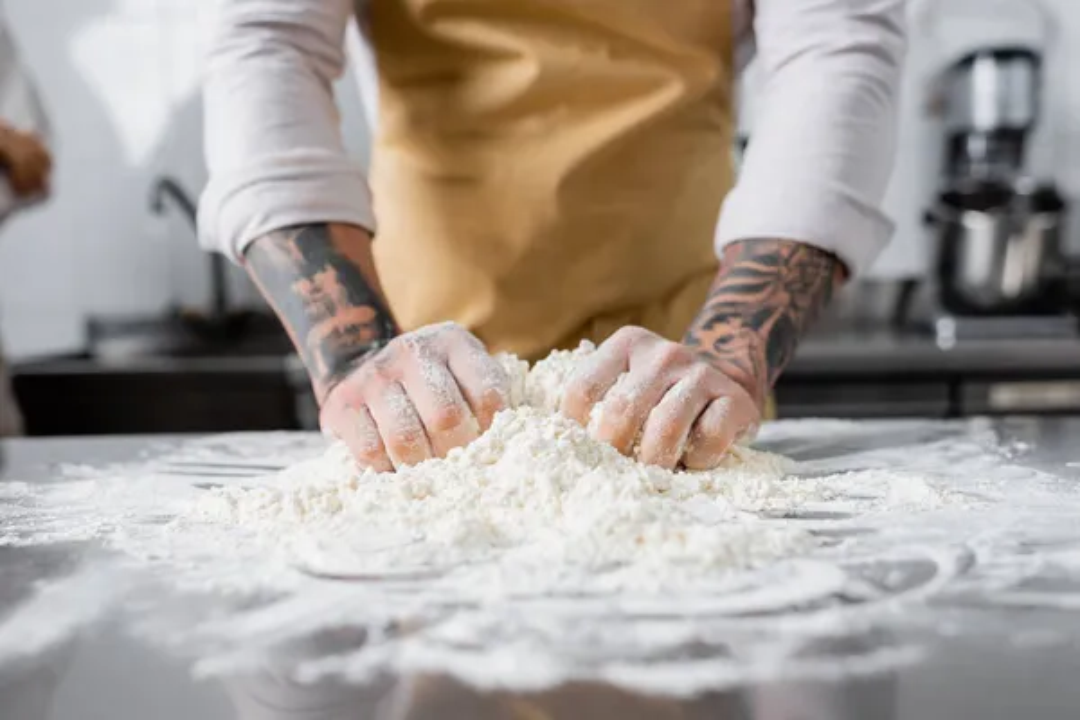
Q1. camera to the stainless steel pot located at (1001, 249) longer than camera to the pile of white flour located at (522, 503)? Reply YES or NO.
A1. YES

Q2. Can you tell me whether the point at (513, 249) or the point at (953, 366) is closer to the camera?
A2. the point at (513, 249)

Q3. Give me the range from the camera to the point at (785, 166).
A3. around 1.32 metres

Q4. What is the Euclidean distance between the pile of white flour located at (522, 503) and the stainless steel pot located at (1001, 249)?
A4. around 1.49 metres

